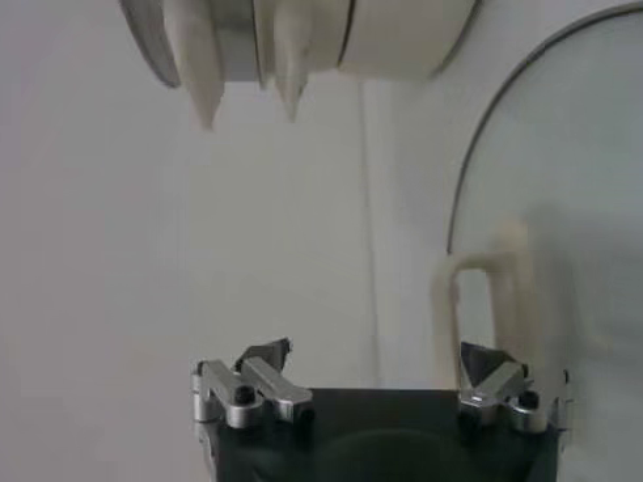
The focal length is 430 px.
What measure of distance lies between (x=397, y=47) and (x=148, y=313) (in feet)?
1.565

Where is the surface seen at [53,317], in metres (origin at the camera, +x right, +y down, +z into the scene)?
(-0.349, 0.100, 0.589)

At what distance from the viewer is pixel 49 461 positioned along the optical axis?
0.589 m

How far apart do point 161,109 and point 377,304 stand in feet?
1.322

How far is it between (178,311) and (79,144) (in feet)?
0.833

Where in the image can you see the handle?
(487, 295)

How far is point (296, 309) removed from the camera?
2.013 feet

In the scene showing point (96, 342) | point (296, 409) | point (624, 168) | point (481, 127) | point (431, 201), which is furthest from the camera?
point (96, 342)

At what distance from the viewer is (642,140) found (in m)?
0.173

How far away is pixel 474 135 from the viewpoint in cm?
31.0

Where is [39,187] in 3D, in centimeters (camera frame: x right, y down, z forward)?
(-36.4, -6.9, 58.8)

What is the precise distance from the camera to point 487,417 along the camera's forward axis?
147 mm

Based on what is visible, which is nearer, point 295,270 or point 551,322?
point 551,322

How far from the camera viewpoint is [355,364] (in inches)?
24.49

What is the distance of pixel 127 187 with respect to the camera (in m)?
0.595

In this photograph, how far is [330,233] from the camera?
619 mm

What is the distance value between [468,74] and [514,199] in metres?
0.105

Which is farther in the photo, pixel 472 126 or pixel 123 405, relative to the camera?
pixel 123 405
